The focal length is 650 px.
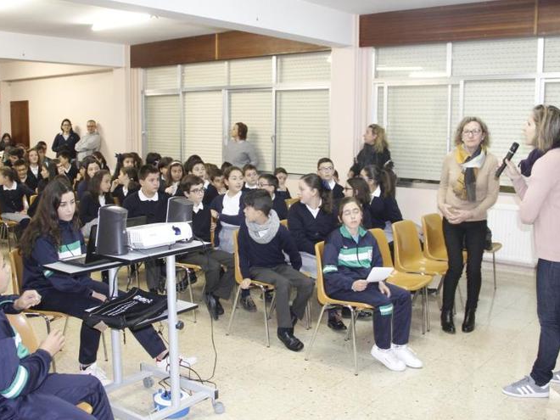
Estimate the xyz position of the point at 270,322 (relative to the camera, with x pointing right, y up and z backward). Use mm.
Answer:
(-75, -858, -4922)

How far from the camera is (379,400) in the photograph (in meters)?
3.58

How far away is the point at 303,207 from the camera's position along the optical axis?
5.05 m

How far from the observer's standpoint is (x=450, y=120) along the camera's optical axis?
7.16 meters

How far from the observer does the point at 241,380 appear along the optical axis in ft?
12.6

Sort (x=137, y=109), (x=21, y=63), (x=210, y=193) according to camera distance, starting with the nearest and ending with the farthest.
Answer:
(x=210, y=193), (x=137, y=109), (x=21, y=63)

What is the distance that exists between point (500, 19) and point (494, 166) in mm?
2569

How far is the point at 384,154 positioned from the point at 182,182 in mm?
2684

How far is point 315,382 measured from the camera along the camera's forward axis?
3825 mm

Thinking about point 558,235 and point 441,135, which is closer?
point 558,235

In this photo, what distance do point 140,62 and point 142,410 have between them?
306 inches

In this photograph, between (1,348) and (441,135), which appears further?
(441,135)

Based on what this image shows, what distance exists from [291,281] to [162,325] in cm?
104

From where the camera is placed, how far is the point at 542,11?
6.30 meters

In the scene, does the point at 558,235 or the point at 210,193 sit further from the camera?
the point at 210,193

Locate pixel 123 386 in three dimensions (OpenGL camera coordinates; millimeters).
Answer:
(-865, -975, -3547)

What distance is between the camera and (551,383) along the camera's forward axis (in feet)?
12.6

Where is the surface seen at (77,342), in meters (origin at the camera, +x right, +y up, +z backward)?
(-1.40, -0.91, -4.42)

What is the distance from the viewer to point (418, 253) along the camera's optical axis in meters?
5.18

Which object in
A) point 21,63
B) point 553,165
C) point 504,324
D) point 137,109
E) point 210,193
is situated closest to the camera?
point 553,165

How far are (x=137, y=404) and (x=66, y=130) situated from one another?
8.84 metres

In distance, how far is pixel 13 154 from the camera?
362 inches

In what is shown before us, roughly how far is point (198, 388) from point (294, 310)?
1.27 m
